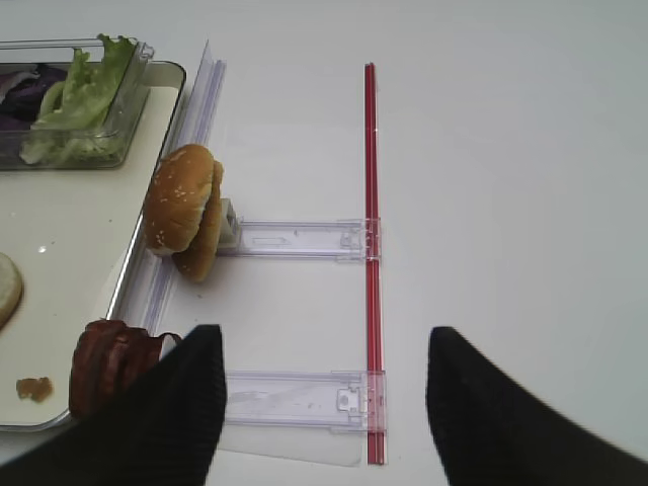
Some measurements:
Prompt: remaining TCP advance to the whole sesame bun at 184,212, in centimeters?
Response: 19.5

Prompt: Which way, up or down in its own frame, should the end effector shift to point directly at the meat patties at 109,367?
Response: down

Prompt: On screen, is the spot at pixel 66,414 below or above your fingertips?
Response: below

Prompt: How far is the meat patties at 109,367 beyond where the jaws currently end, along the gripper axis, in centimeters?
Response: 12.5

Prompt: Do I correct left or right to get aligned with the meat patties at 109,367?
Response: left

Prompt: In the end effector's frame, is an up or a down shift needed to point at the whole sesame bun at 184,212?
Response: down

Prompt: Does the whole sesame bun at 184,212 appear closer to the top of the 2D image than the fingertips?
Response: yes

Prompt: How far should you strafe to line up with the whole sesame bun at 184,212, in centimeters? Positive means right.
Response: -9.0

